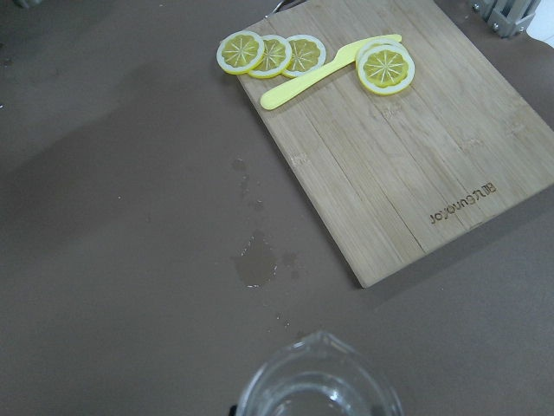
Find the depth of the spot at pixel 326,16. [centimetres] No need to be exact. Leave out the unit.
Answer: 47
Depth to the spot at pixel 44,22, please. [centimetres] No need to be exact. Leave out the unit.
Answer: 55
More than 26 cm between the camera and the spot at pixel 456,53? True or false?
Answer: True.
From this vantage point, how far off is the spot at pixel 281,197? [centimetres] No need to be exact. Leave out the unit.
Answer: 42
